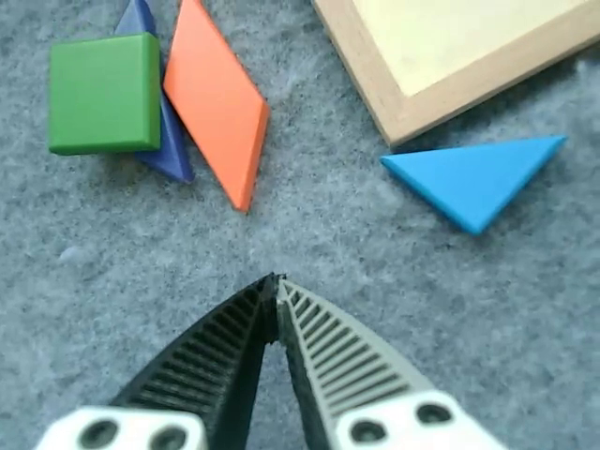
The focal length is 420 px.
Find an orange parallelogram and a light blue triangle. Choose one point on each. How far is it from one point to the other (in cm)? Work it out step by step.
Orange parallelogram: pixel (217, 98), depth ≈ 12.9 cm
Light blue triangle: pixel (473, 174), depth ≈ 11.3 cm
Gap across the image ≈ 7.6 cm
Depth gap = 12.9 − 11.3 = 1.6 cm
Distance = √(gap across the image² + depth gap²) = √(7.6² + 1.6²) = 7.8 cm
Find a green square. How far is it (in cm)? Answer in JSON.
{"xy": [104, 92], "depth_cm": 12.7}
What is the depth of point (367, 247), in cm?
12.6
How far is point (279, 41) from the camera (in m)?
0.134
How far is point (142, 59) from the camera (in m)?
0.126
